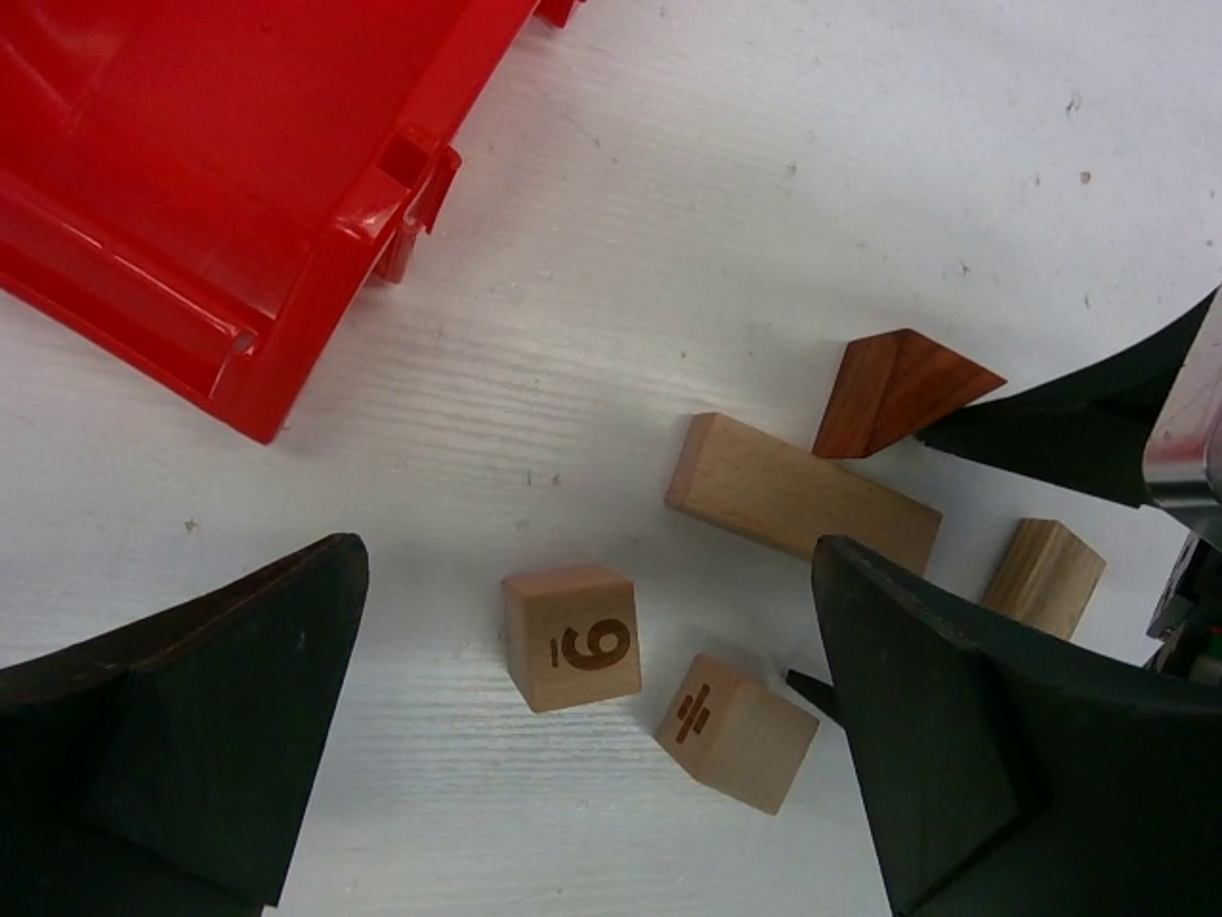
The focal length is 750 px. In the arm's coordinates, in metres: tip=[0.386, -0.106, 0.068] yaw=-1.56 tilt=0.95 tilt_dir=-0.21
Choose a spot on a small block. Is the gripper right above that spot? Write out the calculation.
Small block: pixel (569, 619)
Where the gripper would land: (526, 567)
Error right in the picture ≈ 0.008 m
Error up in the picture ≈ -0.012 m
Picture right, in the arm's axes = (cos(yaw), sin(yaw)) = (cos(-1.56), sin(-1.56)) = (0.011, -1.000)
Picture up, in the arm's axes = (-sin(yaw), cos(yaw)) = (1.000, 0.011)
Move = error right × picture right + error up × picture up = 0.008 × (0.011, -1.000) + (-0.012) × (1.000, 0.011) = (-0.012, -0.008) m
Target = tip + move = (0.386, -0.106) + (-0.012, -0.008) = (0.374, -0.114) m
Length of the move = √((-0.012)² + (-0.008)²) = 0.014 m
Lined up (within 0.02 m)? 0.014 < 0.02, so yes
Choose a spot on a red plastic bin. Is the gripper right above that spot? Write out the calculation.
Red plastic bin: pixel (218, 161)
Where the gripper would land: (526, 567)
Error right in the picture ≈ -0.080 m
Error up in the picture ≈ 0.102 m
Picture right, in the arm's axes = (cos(yaw), sin(yaw)) = (cos(-1.56), sin(-1.56)) = (0.011, -1.000)
Picture up, in the arm's axes = (-sin(yaw), cos(yaw)) = (1.000, 0.011)
Move = error right × picture right + error up × picture up = -0.080 × (0.011, -1.000) + 0.102 × (1.000, 0.011) = (0.101, 0.081) m
Target = tip + move = (0.386, -0.106) + (0.101, 0.081) = (0.487, -0.025) m
Length of the move = √(0.101² + 0.081²) = 0.129 m
Lined up (within 0.02 m)? 0.129 ≥ 0.02, so no
